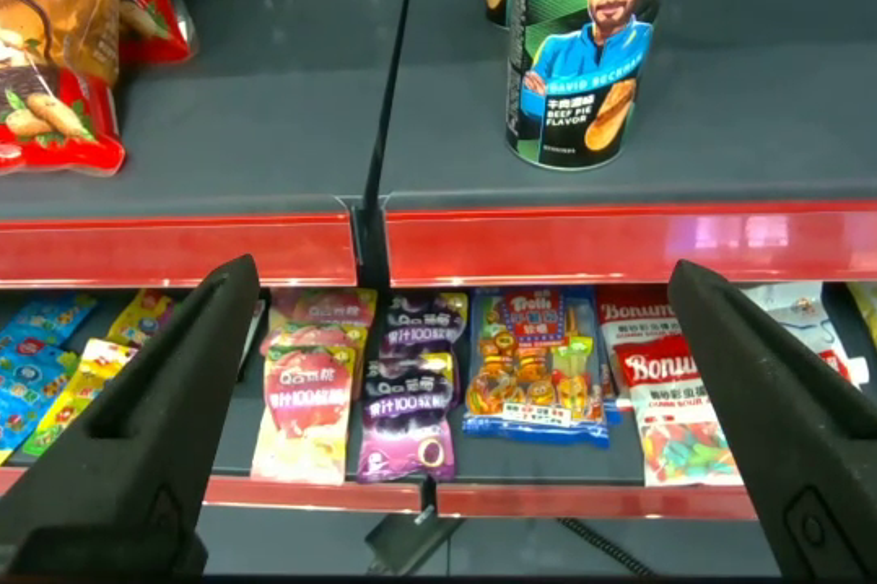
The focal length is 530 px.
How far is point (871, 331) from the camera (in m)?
0.632
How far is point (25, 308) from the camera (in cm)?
73.7
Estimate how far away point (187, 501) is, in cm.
8.7
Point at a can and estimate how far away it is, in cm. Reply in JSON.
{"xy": [581, 38], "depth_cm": 21.7}
